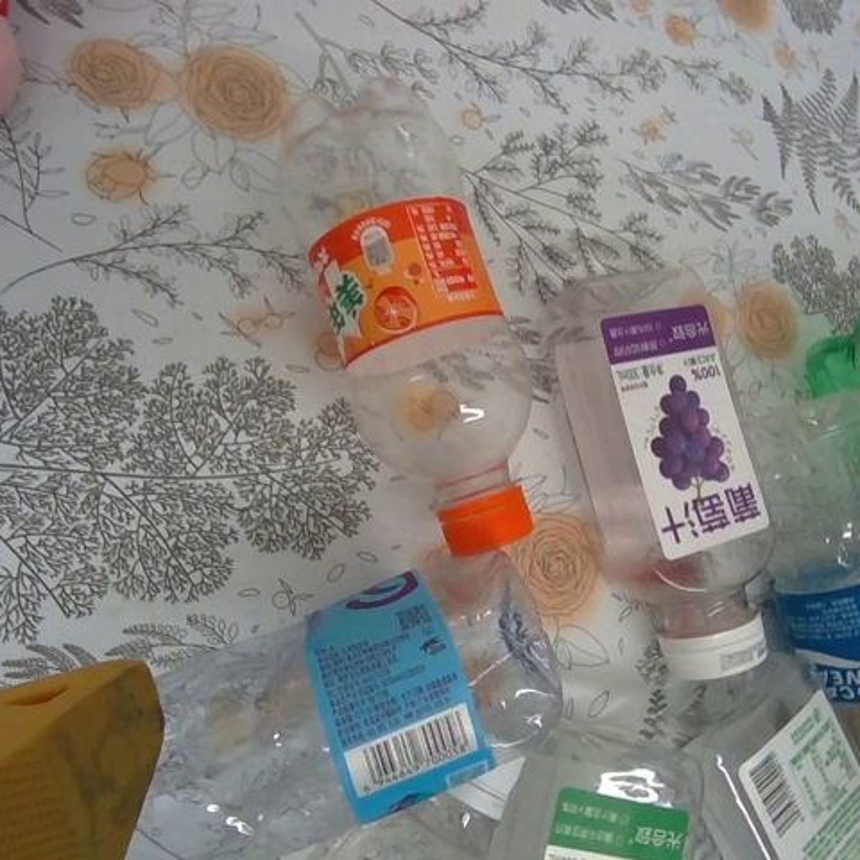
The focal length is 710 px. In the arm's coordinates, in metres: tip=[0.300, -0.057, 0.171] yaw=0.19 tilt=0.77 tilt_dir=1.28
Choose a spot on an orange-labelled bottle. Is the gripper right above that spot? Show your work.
Orange-labelled bottle: at (405, 341)
Where the gripper would land: (357, 645)
Error right in the picture ≈ 0.015 m
Error up in the picture ≈ 0.088 m
Picture right, in the arm's axes = (cos(yaw), sin(yaw)) = (cos(0.19), sin(0.19)) = (0.982, 0.189)
Picture up, in the arm's axes = (-sin(yaw), cos(yaw)) = (-0.189, 0.982)
Move = error right × picture right + error up × picture up = 0.015 × (0.982, 0.189) + 0.088 × (-0.189, 0.982) = (-0.002, 0.089) m
Goal = tip + move = (0.300, -0.057) + (-0.002, 0.089) = (0.298, 0.032) m
Length of the move = √((-0.002)² + 0.089²) = 0.089 m
Lined up (within 0.02 m)? 0.089 ≥ 0.02, so no
